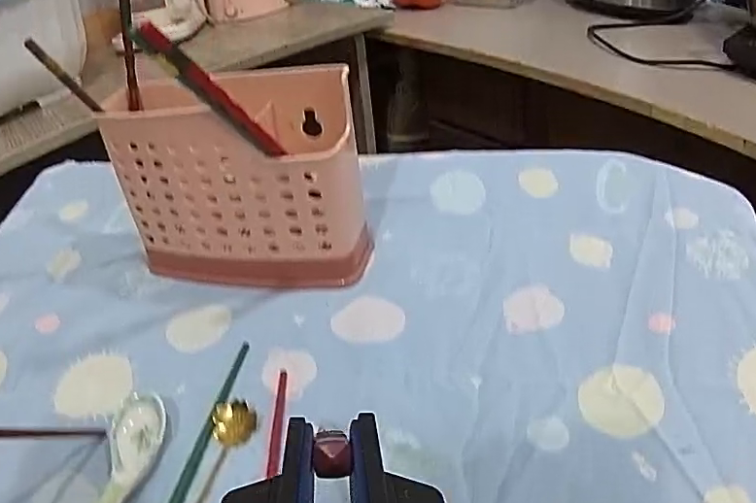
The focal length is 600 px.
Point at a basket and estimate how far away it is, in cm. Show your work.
Position in the image: (223, 213)
Edges: (226, 75), (243, 285)
Span in pixels = √((243 − 226)² + (285 − 75)²) = 211 px
True span ≈ 16.0 cm
Depth = focal length × true span ÷ span in pixels = 600 × 16.0 ÷ 211 = 45.5 cm
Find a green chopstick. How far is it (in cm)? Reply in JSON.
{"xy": [196, 453], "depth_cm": 33.5}
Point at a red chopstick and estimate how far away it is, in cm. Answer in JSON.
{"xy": [186, 68], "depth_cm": 31.2}
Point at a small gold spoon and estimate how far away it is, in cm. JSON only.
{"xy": [234, 419], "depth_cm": 34.2}
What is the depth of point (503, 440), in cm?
31.0
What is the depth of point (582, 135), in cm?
79.3
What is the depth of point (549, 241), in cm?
43.9
